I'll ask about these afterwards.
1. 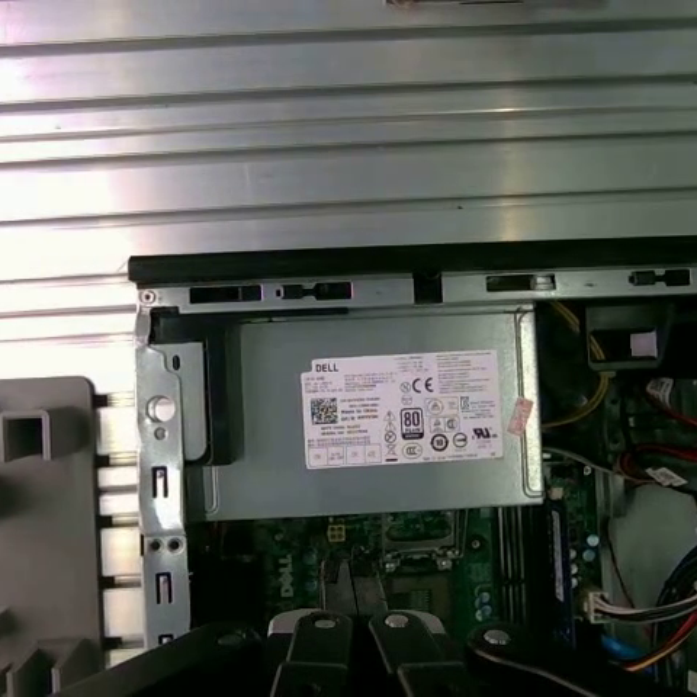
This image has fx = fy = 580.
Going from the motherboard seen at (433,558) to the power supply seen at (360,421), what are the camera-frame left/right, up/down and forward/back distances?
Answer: Left 0.06 m, up 0.10 m and back 0.13 m
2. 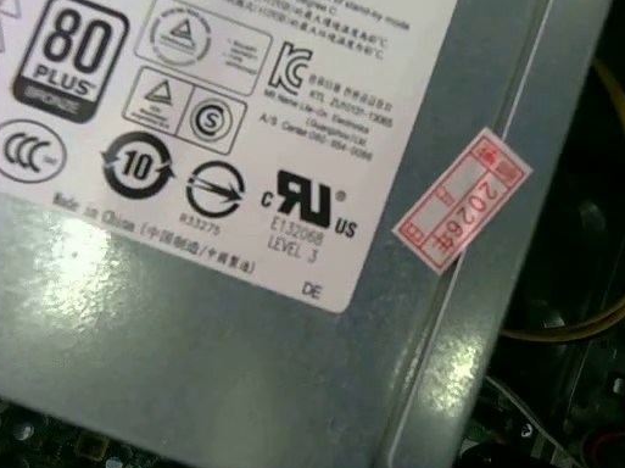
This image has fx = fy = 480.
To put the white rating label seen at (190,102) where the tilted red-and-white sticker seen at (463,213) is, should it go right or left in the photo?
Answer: Right
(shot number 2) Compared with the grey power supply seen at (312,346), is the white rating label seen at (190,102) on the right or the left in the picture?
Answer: Left
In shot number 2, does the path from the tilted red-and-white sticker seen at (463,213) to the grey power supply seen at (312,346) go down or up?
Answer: Down
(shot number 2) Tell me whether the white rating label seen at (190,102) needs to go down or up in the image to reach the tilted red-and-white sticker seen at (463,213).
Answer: Down
